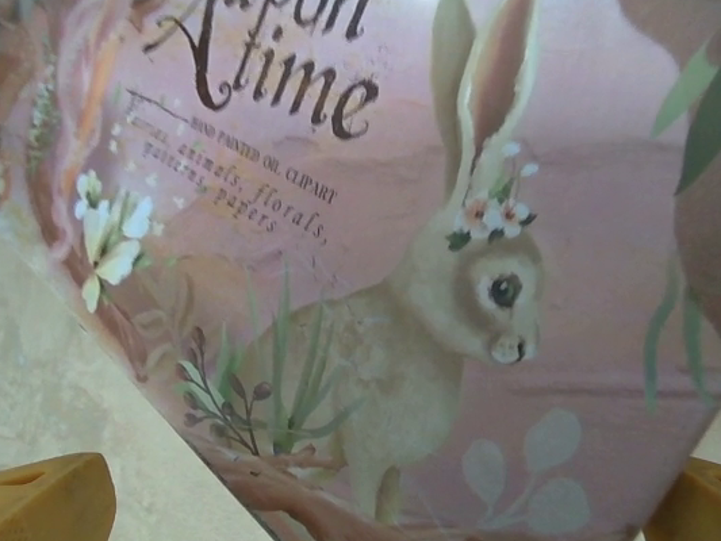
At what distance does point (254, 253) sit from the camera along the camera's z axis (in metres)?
0.094

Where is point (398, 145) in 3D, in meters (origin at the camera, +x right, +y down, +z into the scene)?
(0.006, -0.019, 0.079)

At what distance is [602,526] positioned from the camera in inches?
2.42

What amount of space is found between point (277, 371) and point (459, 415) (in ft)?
0.108

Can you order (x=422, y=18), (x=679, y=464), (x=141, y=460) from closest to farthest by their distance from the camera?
(x=679, y=464) → (x=422, y=18) → (x=141, y=460)

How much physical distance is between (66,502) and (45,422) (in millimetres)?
266

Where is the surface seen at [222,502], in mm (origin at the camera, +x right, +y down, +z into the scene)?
(-57, 96, 217)

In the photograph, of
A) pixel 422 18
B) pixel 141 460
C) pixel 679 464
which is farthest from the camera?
pixel 141 460

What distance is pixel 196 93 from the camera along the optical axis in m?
0.108

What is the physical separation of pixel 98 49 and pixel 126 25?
1.2cm

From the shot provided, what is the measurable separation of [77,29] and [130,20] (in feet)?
0.081

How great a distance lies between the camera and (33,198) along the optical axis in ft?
0.483

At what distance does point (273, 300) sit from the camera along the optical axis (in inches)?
3.57

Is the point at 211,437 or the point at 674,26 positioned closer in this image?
the point at 674,26

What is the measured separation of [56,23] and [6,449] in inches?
11.50

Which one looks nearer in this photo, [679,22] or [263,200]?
[679,22]

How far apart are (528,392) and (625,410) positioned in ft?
0.037

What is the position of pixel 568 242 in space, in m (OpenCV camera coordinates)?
(0.025, -0.003, 0.063)

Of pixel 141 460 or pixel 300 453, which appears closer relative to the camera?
pixel 300 453

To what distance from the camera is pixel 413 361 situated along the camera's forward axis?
74mm

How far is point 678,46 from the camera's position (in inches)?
2.36

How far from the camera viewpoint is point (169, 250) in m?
0.109

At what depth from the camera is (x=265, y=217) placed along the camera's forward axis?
93 mm
